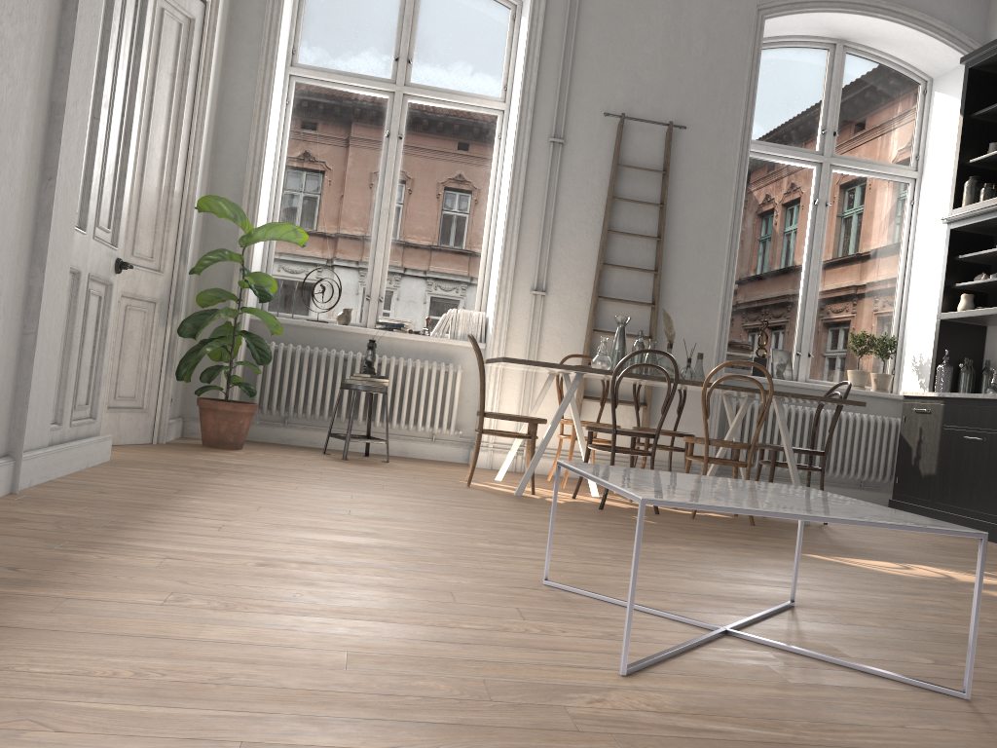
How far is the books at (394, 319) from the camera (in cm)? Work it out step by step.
Opposite edges: (377, 319), (411, 320)
Real size ≈ 26.7 cm
Size in pixels = √((411 − 377)² + (320 − 319)²) = 34 px
Focal length ≈ 860 px
Distance = focal length × real size ÷ size in pixels = 860 × 26.7 ÷ 34 = 675.4 cm
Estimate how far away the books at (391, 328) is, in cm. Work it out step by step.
Opposite edges: (375, 326), (407, 329)
Real size ≈ 25.5 cm
Size in pixels = √((407 − 375)² + (329 − 326)²) = 32 px
Distance = focal length × real size ÷ size in pixels = 860 × 25.5 ÷ 32 = 685.3 cm
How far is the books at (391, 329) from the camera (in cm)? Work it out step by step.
Opposite edges: (375, 327), (407, 330)
Real size ≈ 25.1 cm
Size in pixels = √((407 − 375)² + (330 − 327)²) = 32 px
Distance = focal length × real size ÷ size in pixels = 860 × 25.1 ÷ 32 = 674.6 cm
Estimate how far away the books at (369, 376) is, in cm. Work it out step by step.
Opposite edges: (351, 376), (386, 377)
Real size ≈ 25.0 cm
Size in pixels = √((386 − 351)² + (377 − 376)²) = 35 px
Distance = focal length × real size ÷ size in pixels = 860 × 25.0 ÷ 35 = 614.3 cm
